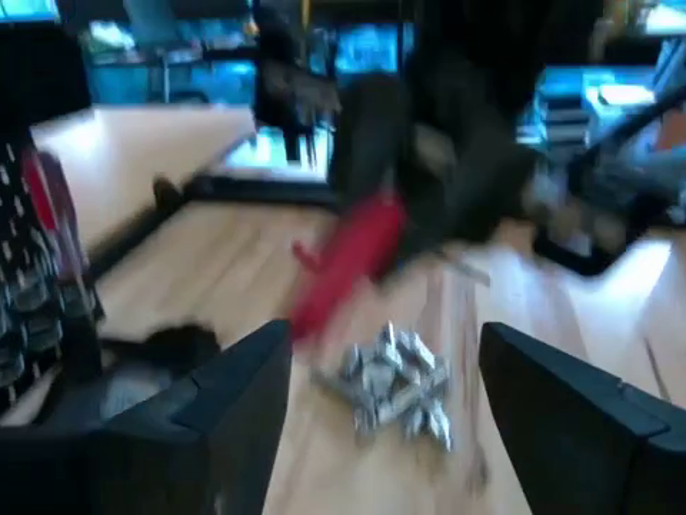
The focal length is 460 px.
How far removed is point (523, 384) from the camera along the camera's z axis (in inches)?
3.32

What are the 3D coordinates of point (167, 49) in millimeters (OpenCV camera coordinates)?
(-836, -993, 2188)

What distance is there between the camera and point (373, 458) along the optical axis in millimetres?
337

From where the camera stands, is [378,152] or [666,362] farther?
[666,362]

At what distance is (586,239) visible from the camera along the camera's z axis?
205 millimetres

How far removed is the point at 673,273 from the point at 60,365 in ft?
2.061

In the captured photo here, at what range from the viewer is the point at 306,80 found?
0.704 feet

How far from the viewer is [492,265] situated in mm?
551

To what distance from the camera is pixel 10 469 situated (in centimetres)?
3.5

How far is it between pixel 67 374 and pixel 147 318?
0.410 ft

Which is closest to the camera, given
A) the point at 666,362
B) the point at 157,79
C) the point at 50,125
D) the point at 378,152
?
the point at 378,152

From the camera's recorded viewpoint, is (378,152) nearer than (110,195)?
Yes

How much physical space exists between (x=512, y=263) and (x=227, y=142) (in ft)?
2.386

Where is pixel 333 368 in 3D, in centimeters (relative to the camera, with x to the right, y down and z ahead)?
(-0.9, 10.0, 41.8)

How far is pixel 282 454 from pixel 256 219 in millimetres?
405

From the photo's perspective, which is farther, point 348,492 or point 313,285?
point 348,492

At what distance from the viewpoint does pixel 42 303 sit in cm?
36.1

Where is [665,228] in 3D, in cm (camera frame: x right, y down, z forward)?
(41.8, -3.8, 60.4)

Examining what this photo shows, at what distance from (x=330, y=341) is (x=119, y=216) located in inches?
18.09

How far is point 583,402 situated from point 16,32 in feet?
1.116

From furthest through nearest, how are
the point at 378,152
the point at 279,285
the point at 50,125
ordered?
the point at 279,285, the point at 50,125, the point at 378,152

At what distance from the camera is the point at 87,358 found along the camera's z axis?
389 mm

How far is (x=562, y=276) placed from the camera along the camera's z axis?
1.719 feet
